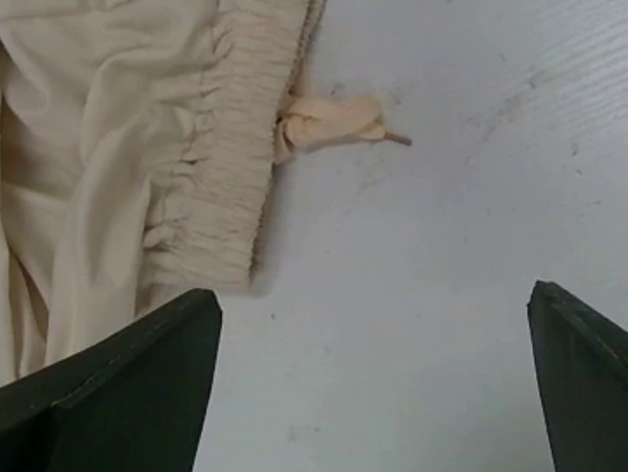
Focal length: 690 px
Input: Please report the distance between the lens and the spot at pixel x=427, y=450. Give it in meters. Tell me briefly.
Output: Somewhere near 0.315 m.
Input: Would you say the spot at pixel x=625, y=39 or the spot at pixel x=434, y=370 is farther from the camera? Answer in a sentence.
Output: It's the spot at pixel x=434, y=370.
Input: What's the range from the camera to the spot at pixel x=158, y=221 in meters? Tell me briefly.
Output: Depth: 0.351 m.
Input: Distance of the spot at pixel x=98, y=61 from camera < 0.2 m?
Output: No
